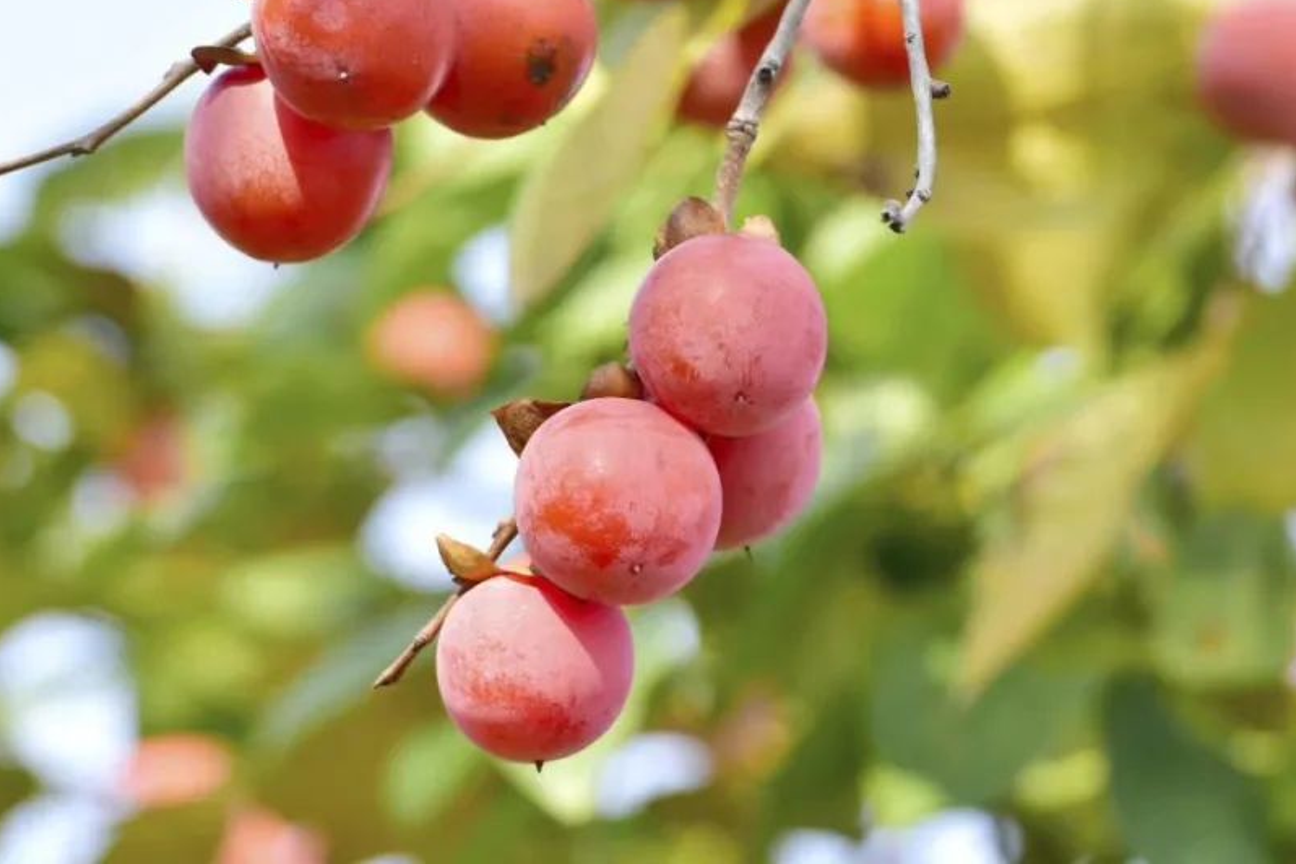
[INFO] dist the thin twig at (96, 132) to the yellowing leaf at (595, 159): 19.2 cm
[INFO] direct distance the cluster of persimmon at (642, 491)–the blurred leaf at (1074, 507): 35.5 cm
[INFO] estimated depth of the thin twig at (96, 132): 66.6 cm
